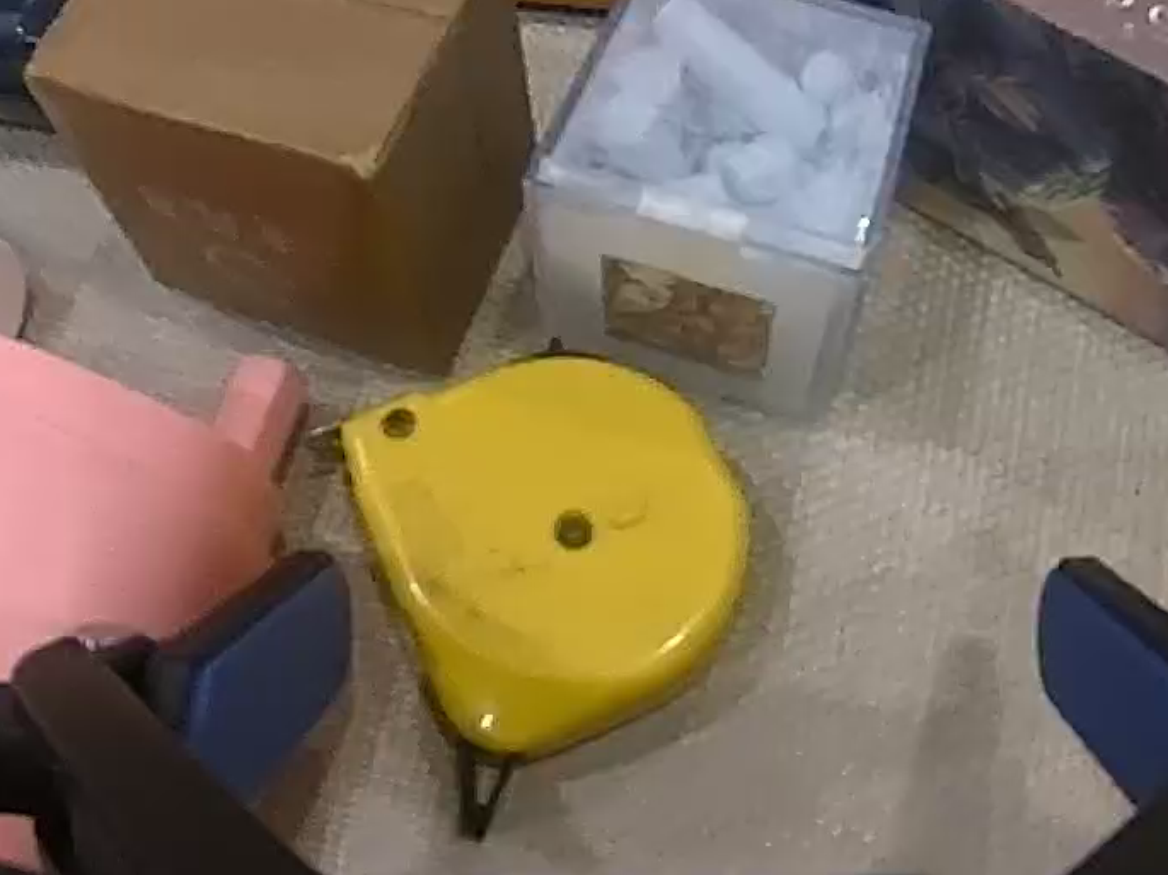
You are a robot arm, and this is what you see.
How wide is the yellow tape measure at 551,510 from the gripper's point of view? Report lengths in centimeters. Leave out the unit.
4.5

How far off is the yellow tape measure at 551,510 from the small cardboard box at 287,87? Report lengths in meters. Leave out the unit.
0.062

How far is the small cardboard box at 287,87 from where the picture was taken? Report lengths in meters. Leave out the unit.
0.148

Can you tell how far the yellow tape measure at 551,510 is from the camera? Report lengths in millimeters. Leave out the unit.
159

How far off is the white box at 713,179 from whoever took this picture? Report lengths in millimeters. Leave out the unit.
159

